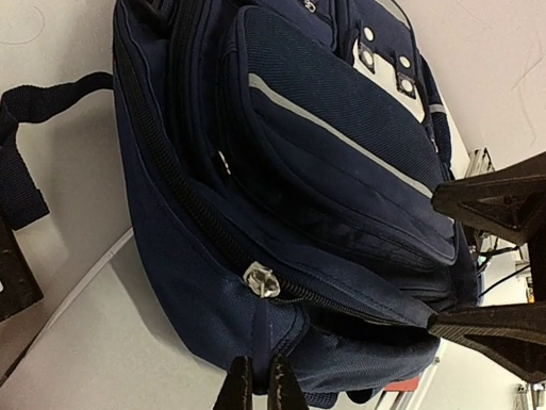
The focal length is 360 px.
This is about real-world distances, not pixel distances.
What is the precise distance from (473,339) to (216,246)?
11.6 cm

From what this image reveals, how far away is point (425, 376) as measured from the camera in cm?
37.2

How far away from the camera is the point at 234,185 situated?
6.18 inches

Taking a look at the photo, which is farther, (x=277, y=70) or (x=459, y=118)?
(x=459, y=118)

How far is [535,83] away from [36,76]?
0.736 meters

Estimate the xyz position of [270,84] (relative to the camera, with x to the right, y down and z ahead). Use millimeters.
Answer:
(-1, -59, 172)

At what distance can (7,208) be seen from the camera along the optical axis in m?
0.160

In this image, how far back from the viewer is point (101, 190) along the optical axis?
0.669 feet

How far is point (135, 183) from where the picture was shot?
14.0cm

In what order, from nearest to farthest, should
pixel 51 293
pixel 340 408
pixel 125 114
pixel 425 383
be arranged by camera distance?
pixel 125 114 < pixel 51 293 < pixel 340 408 < pixel 425 383

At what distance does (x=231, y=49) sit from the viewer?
0.547ft

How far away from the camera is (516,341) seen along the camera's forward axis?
0.134 metres

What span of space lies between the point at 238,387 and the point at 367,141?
0.536 ft

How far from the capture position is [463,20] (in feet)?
1.796

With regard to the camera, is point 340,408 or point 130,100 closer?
point 130,100

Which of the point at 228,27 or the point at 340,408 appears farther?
the point at 340,408

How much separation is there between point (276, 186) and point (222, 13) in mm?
112

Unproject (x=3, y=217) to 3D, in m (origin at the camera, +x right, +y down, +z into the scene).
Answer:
(-0.140, 0.009, 0.153)

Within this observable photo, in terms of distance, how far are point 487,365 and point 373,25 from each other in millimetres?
572

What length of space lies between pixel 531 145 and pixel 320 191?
65.9 cm

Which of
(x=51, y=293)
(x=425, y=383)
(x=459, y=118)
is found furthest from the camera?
(x=459, y=118)

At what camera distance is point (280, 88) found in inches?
6.89

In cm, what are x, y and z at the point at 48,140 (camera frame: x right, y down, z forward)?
(-13.5, -3.7, 18.6)
